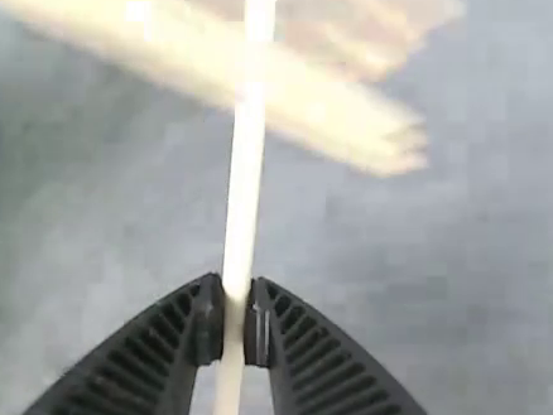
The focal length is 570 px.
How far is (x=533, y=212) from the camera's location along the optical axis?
25.2cm

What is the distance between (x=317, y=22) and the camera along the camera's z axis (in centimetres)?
22.6

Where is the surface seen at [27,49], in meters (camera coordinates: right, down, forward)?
(-0.091, -0.058, 0.209)

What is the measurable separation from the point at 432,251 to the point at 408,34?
9.2cm

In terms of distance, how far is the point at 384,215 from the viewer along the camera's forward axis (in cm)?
24.0

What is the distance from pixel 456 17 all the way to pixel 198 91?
11.1cm

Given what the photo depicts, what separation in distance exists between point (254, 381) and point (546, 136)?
164 millimetres

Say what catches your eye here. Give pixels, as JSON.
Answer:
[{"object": "single wooden chopstick", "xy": [248, 126]}]

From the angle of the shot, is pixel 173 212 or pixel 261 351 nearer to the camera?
pixel 261 351

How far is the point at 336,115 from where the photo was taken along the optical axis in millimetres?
232

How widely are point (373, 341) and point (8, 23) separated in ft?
0.62

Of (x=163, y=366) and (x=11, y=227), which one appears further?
(x=11, y=227)

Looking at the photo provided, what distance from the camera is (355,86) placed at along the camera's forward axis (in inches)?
9.14

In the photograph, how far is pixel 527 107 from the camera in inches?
9.69

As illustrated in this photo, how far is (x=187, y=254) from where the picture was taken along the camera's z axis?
0.23 m

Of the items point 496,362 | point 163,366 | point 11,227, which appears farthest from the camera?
point 496,362

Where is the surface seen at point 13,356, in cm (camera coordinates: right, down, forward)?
(-10.0, 5.7, 21.9)

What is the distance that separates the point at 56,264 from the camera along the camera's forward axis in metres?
0.22
